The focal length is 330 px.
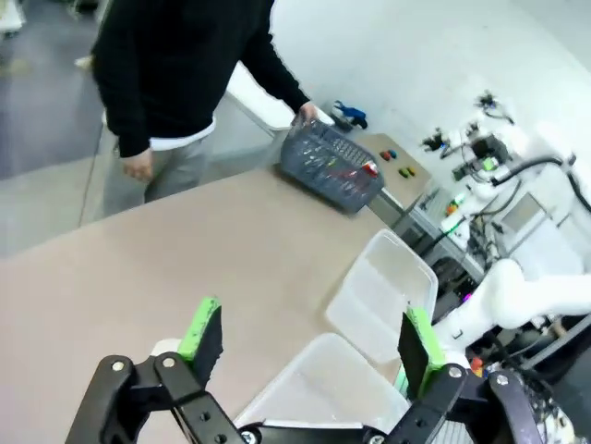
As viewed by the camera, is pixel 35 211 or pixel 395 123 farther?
pixel 395 123

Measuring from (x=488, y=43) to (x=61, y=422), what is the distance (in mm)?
3420

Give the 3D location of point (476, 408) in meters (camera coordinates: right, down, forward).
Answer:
(0.060, 0.060, 0.088)

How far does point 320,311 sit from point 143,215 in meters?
0.398

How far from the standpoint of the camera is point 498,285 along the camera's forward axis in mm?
785

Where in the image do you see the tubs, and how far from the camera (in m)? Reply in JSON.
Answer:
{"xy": [388, 278], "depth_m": 0.873}

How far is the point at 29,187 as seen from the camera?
128.7cm

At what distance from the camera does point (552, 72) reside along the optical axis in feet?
6.818

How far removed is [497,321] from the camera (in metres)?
0.766

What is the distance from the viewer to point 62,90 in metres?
1.889

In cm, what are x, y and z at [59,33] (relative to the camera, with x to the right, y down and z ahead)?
(-239.4, -195.7, 237.3)

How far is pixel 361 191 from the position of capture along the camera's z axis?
956 millimetres

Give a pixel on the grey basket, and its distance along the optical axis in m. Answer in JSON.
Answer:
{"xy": [331, 166], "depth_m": 0.918}

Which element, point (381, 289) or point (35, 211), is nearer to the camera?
point (381, 289)

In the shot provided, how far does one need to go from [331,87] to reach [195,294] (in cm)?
305.9

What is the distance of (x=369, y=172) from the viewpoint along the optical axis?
930 mm

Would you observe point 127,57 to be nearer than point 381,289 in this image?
Yes

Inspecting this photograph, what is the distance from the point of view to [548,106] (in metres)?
2.206

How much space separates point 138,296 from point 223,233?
0.243m
